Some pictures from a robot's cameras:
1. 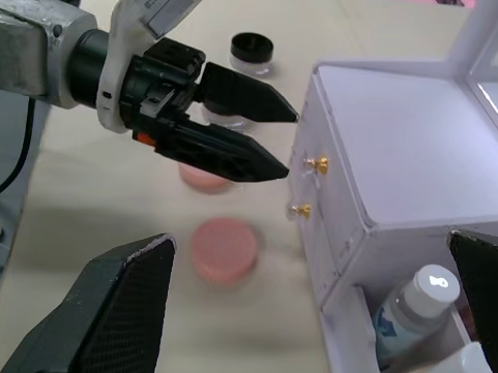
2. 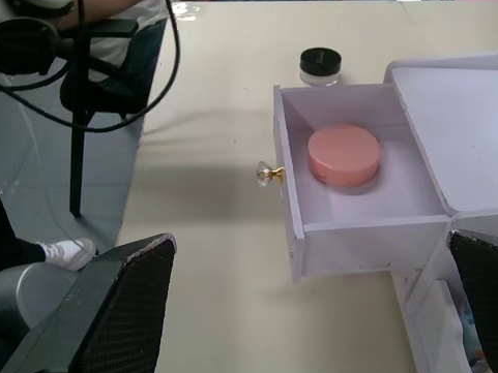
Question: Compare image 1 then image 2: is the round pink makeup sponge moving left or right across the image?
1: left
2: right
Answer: 2: right

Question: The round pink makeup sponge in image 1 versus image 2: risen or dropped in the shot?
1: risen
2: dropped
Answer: 2: dropped

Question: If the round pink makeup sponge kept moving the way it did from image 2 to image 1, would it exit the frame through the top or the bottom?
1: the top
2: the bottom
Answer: 2: the bottom

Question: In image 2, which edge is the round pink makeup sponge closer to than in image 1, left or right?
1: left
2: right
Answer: 2: right

